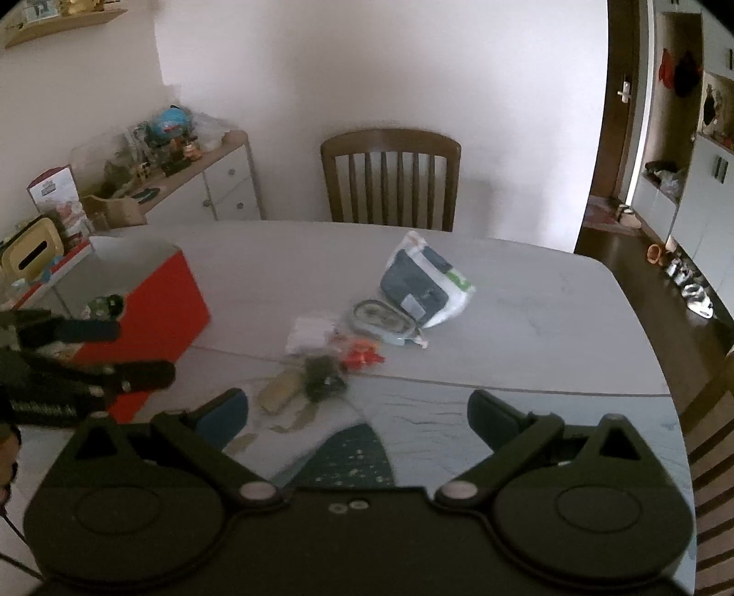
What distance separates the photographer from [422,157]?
39.67 inches

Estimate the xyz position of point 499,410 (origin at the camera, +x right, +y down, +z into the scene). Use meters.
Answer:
(0.046, 0.032, 0.102)

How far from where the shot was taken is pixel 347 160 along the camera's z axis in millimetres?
1045

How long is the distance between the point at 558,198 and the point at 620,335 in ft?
3.010

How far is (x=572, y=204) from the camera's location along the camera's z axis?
1033 millimetres

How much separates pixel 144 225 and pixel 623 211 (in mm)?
2960

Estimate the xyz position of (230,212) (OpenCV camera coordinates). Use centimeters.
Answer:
(-44.4, -34.4, 108.1)

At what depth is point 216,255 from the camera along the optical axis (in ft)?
1.729

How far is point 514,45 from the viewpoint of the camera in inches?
28.38

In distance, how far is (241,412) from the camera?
11.3 cm

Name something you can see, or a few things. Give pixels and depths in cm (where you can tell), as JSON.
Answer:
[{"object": "beige roll", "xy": [279, 390], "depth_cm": 30.7}, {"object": "oval tin", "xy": [381, 319], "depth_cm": 37.0}, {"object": "sideboard", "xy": [201, 184], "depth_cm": 90.3}, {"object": "blue patterned mat", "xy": [459, 422]}, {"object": "red wrapper", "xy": [362, 355], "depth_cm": 33.5}, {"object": "dark packet", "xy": [323, 369], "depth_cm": 31.1}]

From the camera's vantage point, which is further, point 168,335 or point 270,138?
point 270,138

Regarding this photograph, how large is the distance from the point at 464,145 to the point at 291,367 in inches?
38.99

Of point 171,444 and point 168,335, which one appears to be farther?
point 168,335

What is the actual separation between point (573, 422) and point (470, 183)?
1.007 meters

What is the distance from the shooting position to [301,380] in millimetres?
318

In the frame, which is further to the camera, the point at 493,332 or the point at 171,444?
the point at 493,332

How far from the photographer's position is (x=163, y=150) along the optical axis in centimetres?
90.5
